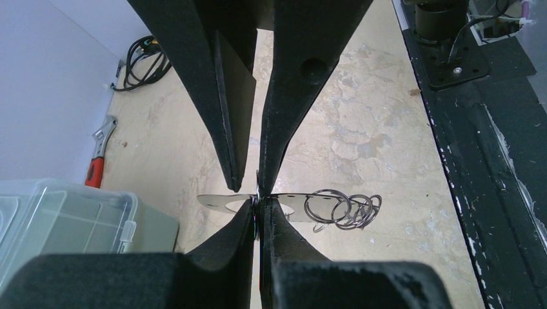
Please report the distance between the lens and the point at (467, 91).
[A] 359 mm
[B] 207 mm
[A]
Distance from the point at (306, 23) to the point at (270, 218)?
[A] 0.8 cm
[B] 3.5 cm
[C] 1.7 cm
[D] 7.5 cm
[D]
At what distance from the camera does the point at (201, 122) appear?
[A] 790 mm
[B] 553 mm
[B]
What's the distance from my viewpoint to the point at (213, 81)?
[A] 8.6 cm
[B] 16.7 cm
[A]
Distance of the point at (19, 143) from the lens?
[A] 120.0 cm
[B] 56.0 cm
[B]
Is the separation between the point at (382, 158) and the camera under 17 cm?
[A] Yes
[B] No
[B]
